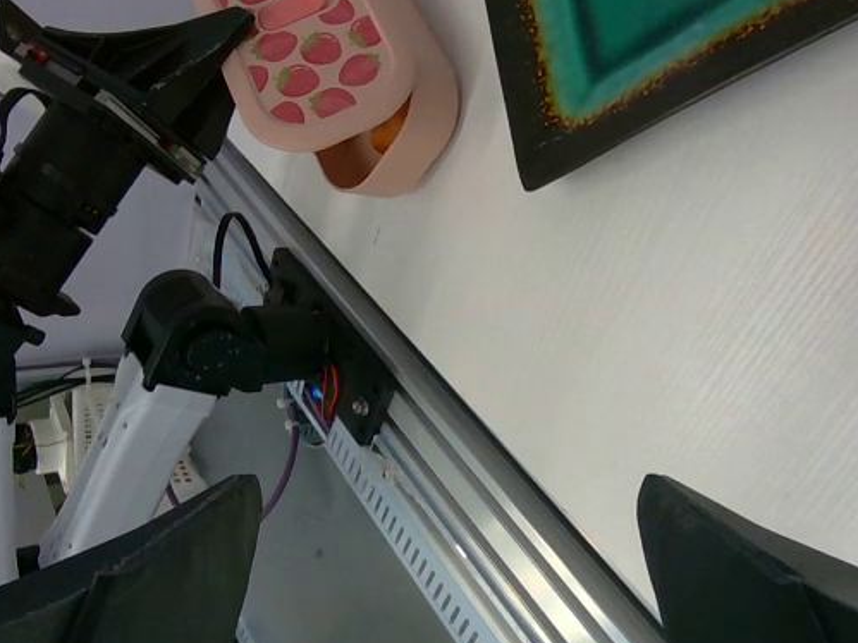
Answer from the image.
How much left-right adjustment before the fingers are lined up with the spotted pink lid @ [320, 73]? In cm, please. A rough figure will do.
7cm left
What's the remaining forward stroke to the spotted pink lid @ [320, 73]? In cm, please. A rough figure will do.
30cm
